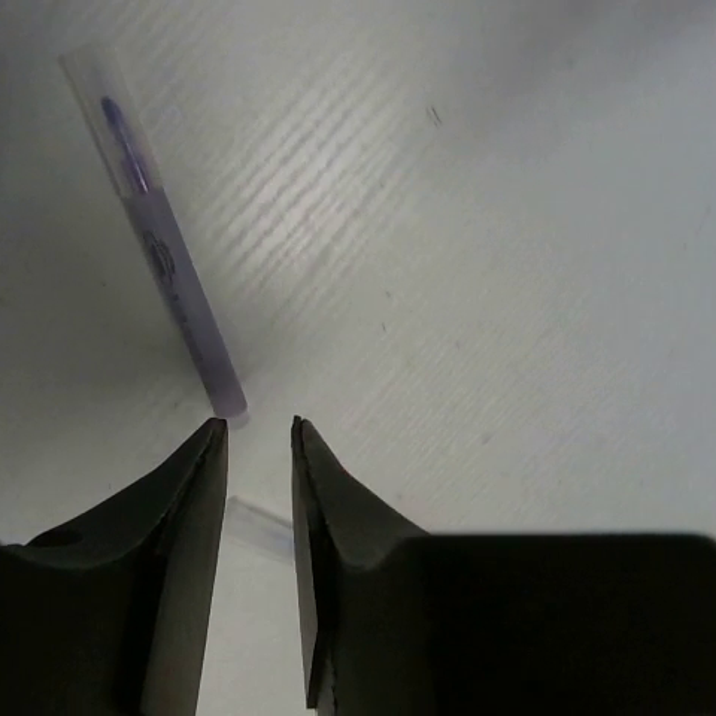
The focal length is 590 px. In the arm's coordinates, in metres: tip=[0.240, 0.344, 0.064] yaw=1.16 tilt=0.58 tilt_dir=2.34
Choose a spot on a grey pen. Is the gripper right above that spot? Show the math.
Grey pen: at (91, 67)
Going straight down, the gripper lands at: (227, 366)
Offset right in the image ≈ -0.035 m
Offset up in the image ≈ 0.088 m
Image right, in the arm's axes = (cos(yaw), sin(yaw)) = (cos(1.16), sin(1.16)) = (0.399, 0.917)
Image up, in the arm's axes = (-sin(yaw), cos(yaw)) = (-0.917, 0.399)
Move = offset right × image right + offset up × image up = -0.035 × (0.399, 0.917) + 0.088 × (-0.917, 0.399) = (-0.095, 0.003) m
Target = tip + move = (0.240, 0.344) + (-0.095, 0.003) = (0.145, 0.347) m
Distance to move = √((-0.095)² + 0.003²) = 0.095 m
Lined up (within 0.02 m)? 0.095 ≥ 0.02, so no
